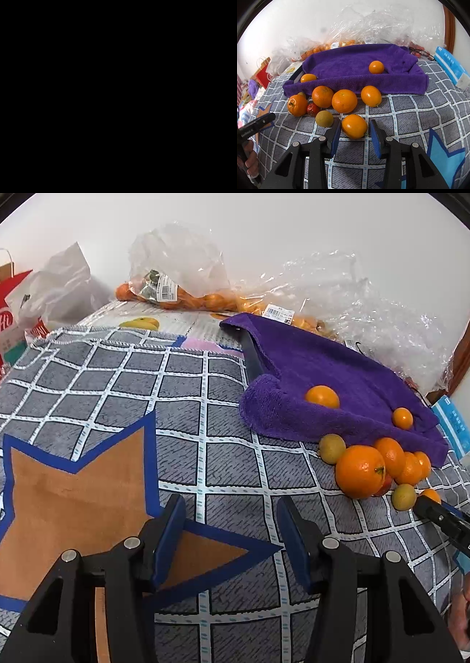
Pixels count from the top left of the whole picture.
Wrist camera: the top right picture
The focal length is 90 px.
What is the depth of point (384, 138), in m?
0.078
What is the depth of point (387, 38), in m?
0.271
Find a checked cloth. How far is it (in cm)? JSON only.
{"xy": [404, 116], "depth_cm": 12.1}
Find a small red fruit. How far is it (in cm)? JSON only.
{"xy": [312, 109], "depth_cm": 14.0}
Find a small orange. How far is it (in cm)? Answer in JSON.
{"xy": [354, 126], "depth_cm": 9.9}
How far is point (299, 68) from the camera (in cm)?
24.3
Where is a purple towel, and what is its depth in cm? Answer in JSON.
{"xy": [353, 64], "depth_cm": 24.3}
